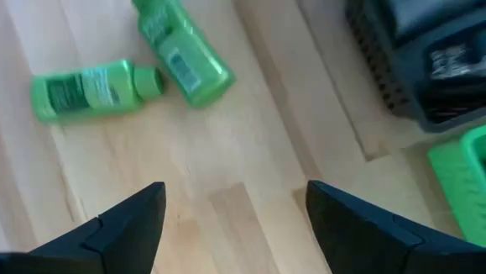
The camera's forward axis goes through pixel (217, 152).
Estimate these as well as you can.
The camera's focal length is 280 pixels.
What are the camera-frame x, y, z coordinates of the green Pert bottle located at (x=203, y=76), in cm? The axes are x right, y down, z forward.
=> (-0.9, -5.0, 18.5)
